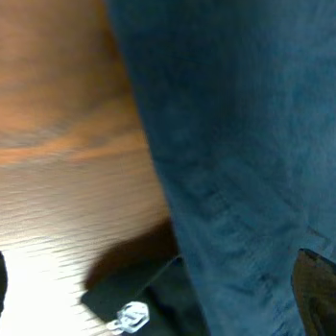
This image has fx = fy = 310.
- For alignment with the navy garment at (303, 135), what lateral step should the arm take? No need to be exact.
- right 10 cm
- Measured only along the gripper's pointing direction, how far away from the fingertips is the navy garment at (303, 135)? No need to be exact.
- 11 cm
